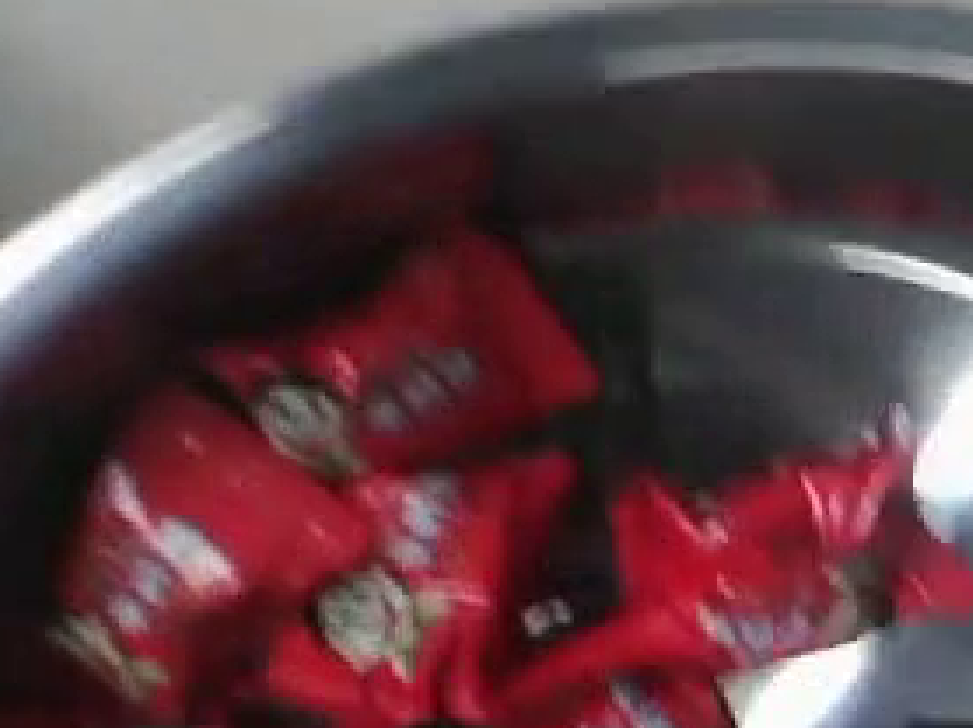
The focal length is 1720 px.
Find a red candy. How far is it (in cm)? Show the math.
Pixel: (456, 355)
Endpoints: (271, 437), (544, 302)
Size in the image = sqrt((544 - 271)^2 + (437 - 302)^2) = 305 px
Real size: about 3.4 cm
Distance = focal length * real size / size in the image = 1720 * 3.4 / 305 = 19.2 cm
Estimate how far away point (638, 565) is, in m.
0.197
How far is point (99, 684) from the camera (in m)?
0.192
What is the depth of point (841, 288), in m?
0.208
